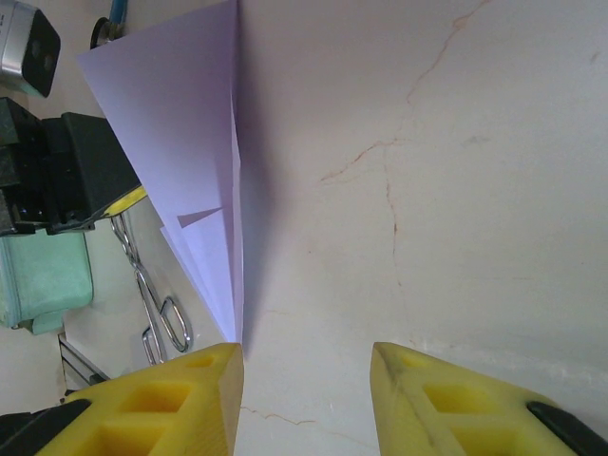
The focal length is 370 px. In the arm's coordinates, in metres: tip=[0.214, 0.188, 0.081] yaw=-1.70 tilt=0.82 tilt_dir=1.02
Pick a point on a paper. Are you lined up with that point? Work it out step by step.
Paper: pixel (163, 81)
Where the gripper would land if lowered straight down: (436, 294)
Error right in the picture ≈ -0.134 m
Error up in the picture ≈ 0.092 m
Picture right, in the arm's axes = (cos(yaw), sin(yaw)) = (cos(-1.70), sin(-1.70)) = (-0.129, -0.992)
Picture up, in the arm's axes = (-sin(yaw), cos(yaw)) = (0.992, -0.129)
Move = error right × picture right + error up × picture up = -0.134 × (-0.129, -0.992) + 0.092 × (0.992, -0.129) = (0.109, 0.121) m
Target = tip + move = (0.214, 0.188) + (0.109, 0.121) = (0.323, 0.309) m
Length of the move = √(0.109² + 0.121²) = 0.163 m
Lined up (within 0.02 m)? 0.163 ≥ 0.02, so no
